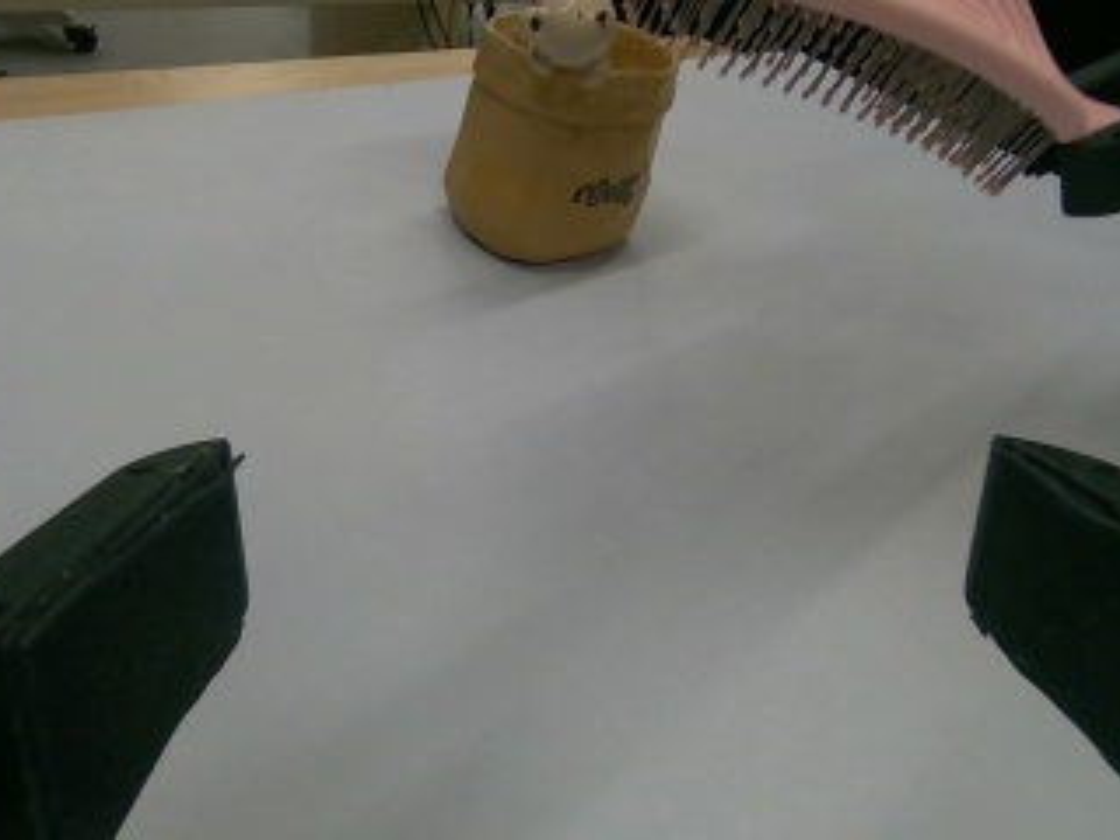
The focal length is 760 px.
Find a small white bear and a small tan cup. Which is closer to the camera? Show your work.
Small white bear: at (565, 47), depth ~ 24.7 cm
Small tan cup: at (558, 138), depth ~ 27.2 cm
Compare the depths: 24.7 < 27.2
Closer to the camera: small white bear
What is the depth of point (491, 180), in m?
0.290
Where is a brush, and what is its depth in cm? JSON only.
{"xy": [939, 68], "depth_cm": 16.7}
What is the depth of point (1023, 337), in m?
0.344
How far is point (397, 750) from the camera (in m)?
0.158
